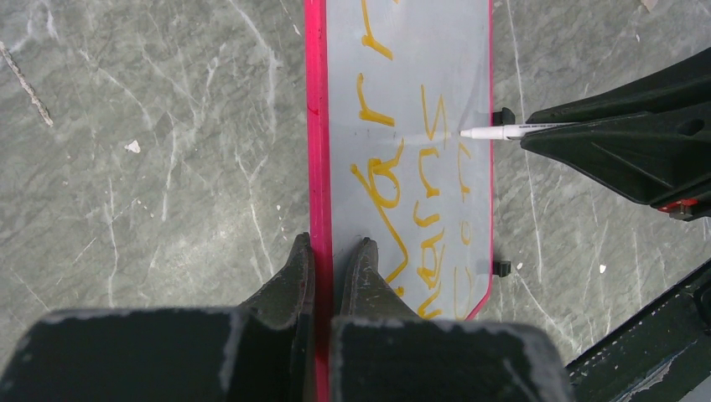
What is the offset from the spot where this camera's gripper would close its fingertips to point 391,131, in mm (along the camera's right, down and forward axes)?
(23, -51, 20)

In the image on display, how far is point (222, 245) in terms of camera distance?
334 millimetres

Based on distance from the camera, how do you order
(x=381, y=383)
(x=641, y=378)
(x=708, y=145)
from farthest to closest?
(x=641, y=378)
(x=708, y=145)
(x=381, y=383)

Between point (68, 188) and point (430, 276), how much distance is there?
312 mm

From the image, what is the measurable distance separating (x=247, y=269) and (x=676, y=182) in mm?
319

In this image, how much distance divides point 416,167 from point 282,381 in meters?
0.152

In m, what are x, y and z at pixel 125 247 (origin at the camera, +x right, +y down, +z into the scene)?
(-0.204, 0.039, 0.319)

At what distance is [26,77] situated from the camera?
29.9 cm

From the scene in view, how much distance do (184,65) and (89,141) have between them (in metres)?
0.105

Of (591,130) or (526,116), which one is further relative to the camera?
(526,116)

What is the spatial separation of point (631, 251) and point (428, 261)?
0.347 meters

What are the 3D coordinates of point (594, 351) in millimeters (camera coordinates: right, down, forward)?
(281, 173, 418)

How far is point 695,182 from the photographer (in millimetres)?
186

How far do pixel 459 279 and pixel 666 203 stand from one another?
13.1 centimetres

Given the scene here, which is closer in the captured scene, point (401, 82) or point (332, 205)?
point (332, 205)

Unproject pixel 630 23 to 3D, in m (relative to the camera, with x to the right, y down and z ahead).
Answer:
(0.310, -0.202, 0.402)

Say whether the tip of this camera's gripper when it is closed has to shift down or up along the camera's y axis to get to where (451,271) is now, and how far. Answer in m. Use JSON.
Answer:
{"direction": "down", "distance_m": 0.030}

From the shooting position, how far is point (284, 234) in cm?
34.4

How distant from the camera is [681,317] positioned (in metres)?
0.432

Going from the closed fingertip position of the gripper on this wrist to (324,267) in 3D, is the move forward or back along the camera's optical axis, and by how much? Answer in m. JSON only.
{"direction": "back", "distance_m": 0.041}

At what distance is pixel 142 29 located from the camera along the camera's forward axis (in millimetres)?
313

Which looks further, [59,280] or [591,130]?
[59,280]

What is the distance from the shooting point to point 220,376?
3.2 cm

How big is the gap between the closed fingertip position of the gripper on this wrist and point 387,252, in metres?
0.028

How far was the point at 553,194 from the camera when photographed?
0.394 metres

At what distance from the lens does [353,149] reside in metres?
0.142

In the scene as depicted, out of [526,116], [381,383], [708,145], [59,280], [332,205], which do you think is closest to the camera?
[381,383]
